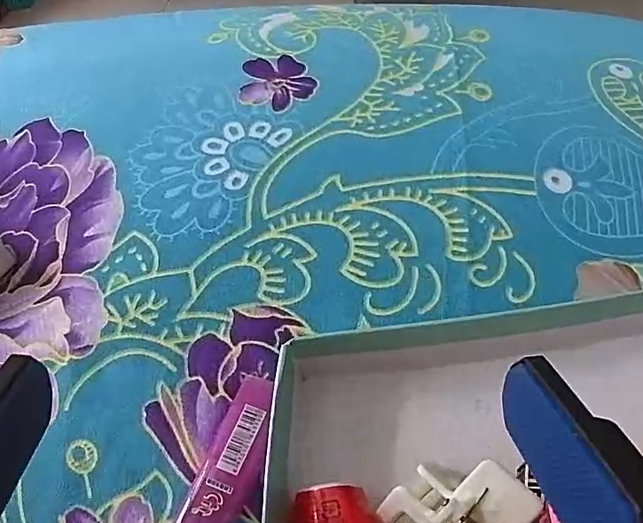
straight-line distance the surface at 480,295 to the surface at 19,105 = 12 inches
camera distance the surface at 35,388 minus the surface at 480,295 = -5 inches
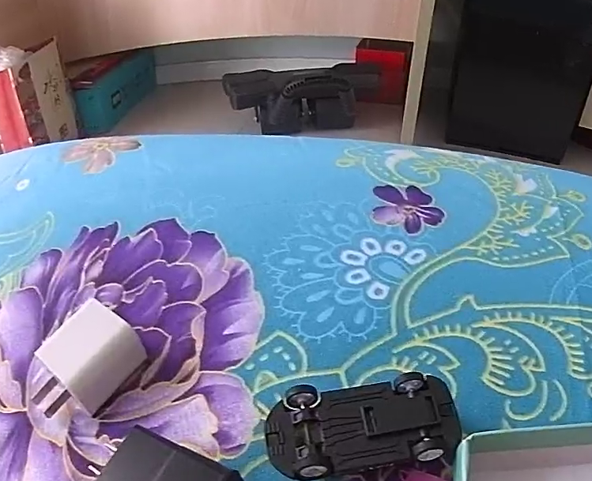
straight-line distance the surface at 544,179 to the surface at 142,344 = 11 inches
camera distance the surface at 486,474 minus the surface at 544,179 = -6 inches
